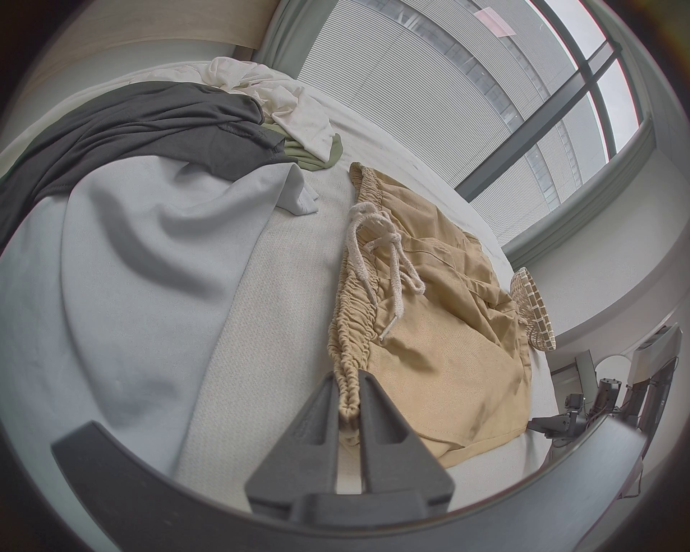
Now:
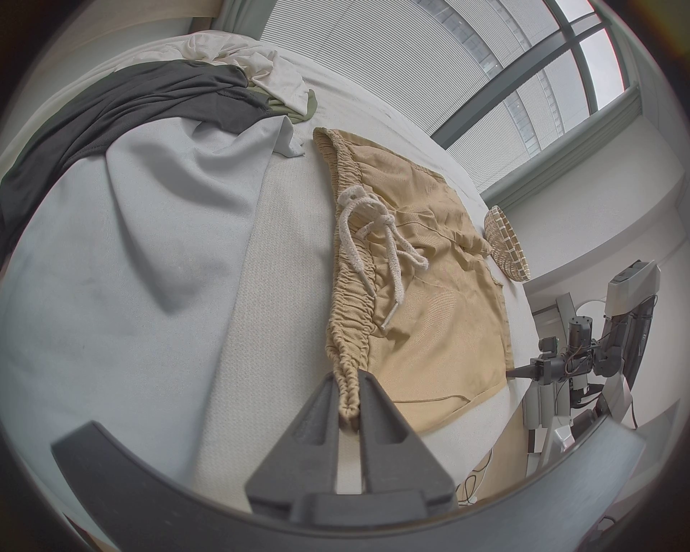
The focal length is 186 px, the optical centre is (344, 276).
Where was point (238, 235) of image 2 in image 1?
[202, 336]
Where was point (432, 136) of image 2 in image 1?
[456, 188]
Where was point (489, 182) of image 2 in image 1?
[509, 234]
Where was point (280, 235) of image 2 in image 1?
[263, 334]
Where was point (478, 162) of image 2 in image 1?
[500, 215]
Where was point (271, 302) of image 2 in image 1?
[238, 433]
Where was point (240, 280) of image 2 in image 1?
[200, 399]
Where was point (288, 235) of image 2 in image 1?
[274, 335]
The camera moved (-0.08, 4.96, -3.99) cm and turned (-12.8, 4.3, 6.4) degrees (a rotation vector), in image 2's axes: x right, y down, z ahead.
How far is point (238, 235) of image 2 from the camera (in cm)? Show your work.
Match in image 1: (202, 336)
Lens distortion: too large to triangulate
Depth by eye ≈ 11.7 cm
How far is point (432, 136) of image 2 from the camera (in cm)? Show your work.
Match in image 1: (456, 188)
Lens distortion: too large to triangulate
Depth by eye ≈ 111.0 cm
